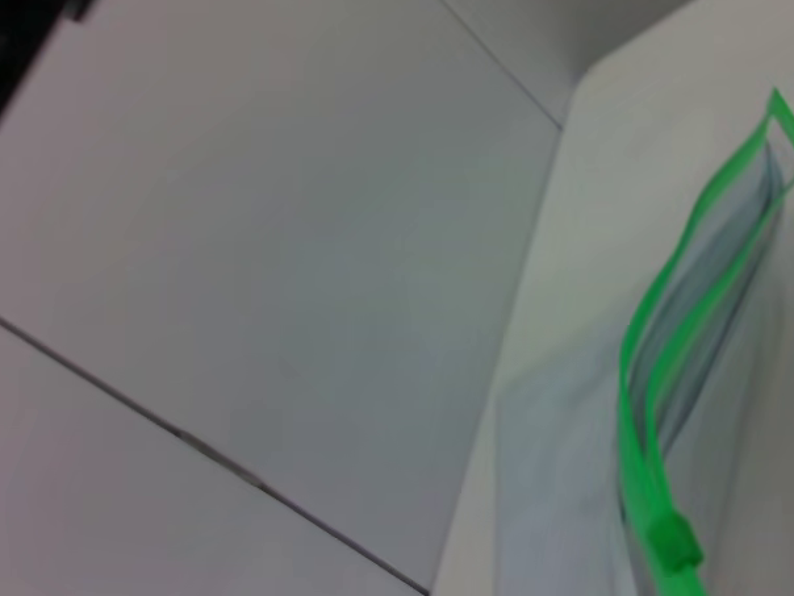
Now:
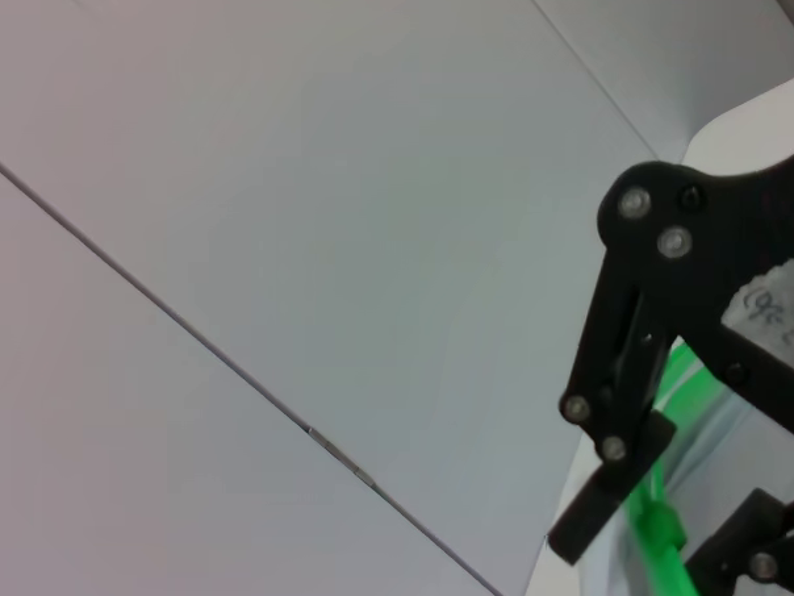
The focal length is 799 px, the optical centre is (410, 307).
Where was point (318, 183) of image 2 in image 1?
[169, 164]
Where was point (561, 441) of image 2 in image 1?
[462, 411]
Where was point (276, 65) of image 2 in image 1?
[108, 37]
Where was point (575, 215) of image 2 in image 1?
[460, 176]
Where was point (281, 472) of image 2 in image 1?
[151, 484]
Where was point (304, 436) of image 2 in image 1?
[174, 441]
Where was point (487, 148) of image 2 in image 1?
[358, 112]
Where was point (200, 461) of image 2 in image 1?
[53, 483]
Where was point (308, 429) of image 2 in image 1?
[179, 433]
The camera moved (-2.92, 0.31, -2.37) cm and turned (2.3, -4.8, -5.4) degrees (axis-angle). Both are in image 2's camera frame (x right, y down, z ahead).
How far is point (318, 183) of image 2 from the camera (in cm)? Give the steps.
In image 1: (169, 164)
Lens distortion: small
Corrected for the turn = (169, 164) rotated by (-2.3, 4.8, 5.4) degrees = (254, 181)
Parallax in x = 254 - 318 = -64 px
Pixels from centre = 254 - 410 = -156 px
Depth = (focal length · move right - pixels from centre · move ahead) / parallax = (799 · (-2.92) - (-156) · (-2.37)) / (-64) = (-2333.08 - 369.72) / (-64) = -2702.8 / (-64) = 42.2 cm
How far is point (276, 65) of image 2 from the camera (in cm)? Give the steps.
In image 1: (108, 37)
Lens distortion: small
Corrected for the turn = (108, 37) rotated by (-2.3, 4.8, 5.4) degrees = (210, 56)
Parallax in x = 210 - 276 = -66 px
Pixels from centre = 210 - 410 = -200 px
Depth = (focal length · move right - pixels from centre · move ahead) / parallax = (799 · (-2.92) - (-200) · (-2.37)) / (-66) = (-2333.08 - 474) / (-66) = -2807.08 / (-66) = 42.5 cm
